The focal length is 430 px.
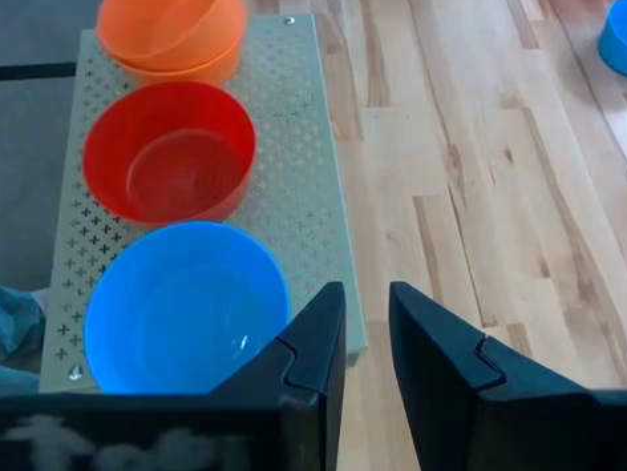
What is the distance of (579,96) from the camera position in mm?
542

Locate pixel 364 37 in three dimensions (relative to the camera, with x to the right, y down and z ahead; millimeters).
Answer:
(70, -269, 584)

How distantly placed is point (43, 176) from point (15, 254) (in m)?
0.27

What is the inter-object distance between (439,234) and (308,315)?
411mm

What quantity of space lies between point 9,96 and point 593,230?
6.057 feet

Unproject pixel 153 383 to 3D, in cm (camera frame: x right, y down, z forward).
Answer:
(-9.9, 9.2, 27.3)

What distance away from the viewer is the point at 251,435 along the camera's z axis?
34 millimetres

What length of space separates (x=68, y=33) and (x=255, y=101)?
1720 millimetres

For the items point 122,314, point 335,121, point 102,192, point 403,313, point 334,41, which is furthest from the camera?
point 334,41

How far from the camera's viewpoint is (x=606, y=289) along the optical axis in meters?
0.44

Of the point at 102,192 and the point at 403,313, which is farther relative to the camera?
the point at 102,192

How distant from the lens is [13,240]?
1353 mm

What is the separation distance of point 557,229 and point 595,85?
0.752 feet

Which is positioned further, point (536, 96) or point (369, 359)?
point (536, 96)

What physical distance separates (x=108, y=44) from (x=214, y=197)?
0.15m

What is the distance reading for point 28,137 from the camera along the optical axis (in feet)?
4.94

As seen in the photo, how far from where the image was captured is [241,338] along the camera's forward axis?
284 mm

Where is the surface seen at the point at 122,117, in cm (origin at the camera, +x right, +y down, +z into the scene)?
(-14.1, -8.7, 32.7)

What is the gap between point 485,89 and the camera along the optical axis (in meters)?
0.55

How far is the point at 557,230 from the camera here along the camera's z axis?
1.545ft

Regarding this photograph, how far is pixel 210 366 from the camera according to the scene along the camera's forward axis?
0.911 ft

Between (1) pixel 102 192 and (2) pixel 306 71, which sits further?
(2) pixel 306 71

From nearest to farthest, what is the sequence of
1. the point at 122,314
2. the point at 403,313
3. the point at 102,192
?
the point at 403,313 < the point at 122,314 < the point at 102,192
